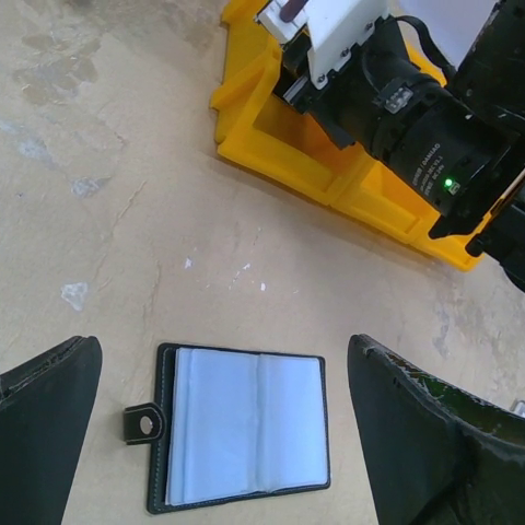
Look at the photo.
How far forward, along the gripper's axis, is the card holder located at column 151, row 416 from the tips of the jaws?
About 3 centimeters along the axis.
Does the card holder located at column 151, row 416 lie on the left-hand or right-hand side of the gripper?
I'm going with left.
